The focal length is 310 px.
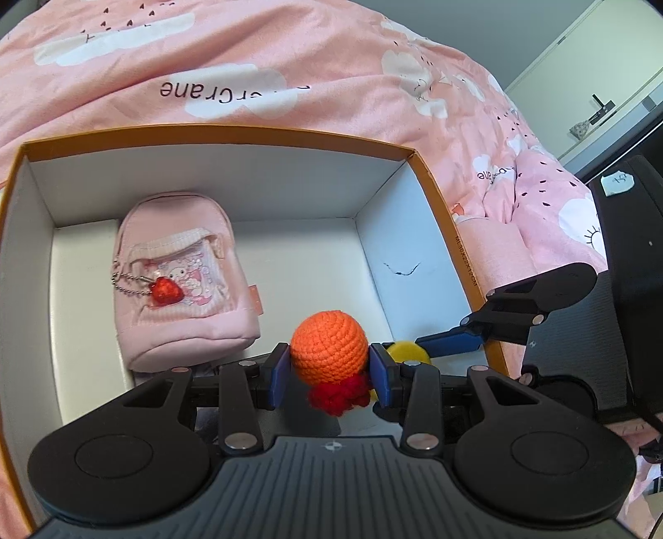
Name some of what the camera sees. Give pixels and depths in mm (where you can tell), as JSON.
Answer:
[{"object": "pink mini backpack", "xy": [186, 281], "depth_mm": 172}, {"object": "yellow case", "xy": [408, 353], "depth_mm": 206}, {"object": "orange crochet ball", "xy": [329, 345], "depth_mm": 134}, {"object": "black chair", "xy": [630, 270]}]

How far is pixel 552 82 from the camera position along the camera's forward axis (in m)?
1.478

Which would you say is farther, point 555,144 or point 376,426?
point 555,144

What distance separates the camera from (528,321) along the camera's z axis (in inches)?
5.58

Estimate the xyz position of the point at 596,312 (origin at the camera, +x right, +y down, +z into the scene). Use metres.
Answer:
(0.127, 0.017, 0.107)

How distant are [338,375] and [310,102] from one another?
0.298 meters

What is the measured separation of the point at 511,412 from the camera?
0.063 meters

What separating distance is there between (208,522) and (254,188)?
223 millimetres

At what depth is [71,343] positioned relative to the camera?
14.6 centimetres

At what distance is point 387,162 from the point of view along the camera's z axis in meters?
0.244

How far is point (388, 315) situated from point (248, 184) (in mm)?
176

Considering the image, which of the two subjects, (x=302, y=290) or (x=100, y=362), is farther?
(x=302, y=290)

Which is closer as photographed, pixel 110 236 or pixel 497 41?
pixel 110 236

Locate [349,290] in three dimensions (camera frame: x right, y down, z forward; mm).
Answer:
(16, 12, 291)

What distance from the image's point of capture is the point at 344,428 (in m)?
0.218

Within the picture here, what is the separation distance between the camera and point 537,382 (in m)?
0.109

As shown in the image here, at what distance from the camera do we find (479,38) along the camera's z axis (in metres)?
1.469
